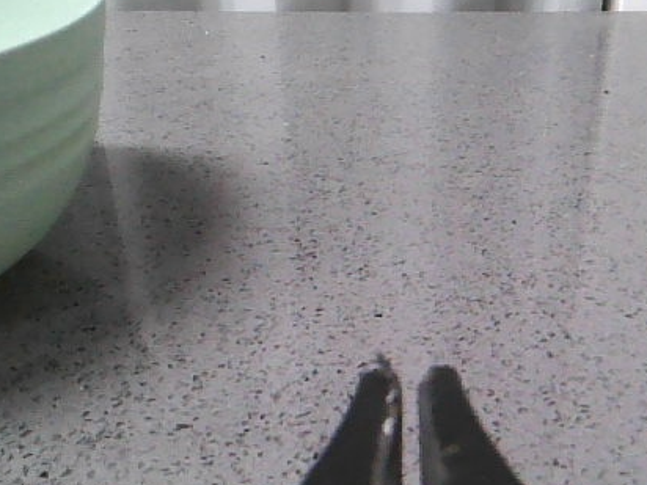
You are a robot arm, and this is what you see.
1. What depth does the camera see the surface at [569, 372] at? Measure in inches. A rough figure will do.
9
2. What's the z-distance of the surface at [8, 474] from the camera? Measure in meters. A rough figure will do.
0.21
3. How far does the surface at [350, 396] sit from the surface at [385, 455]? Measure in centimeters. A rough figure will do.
14
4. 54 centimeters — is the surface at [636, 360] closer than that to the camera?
Yes
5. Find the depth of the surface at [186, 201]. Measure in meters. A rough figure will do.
0.34
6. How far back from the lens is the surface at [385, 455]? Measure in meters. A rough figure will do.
0.09
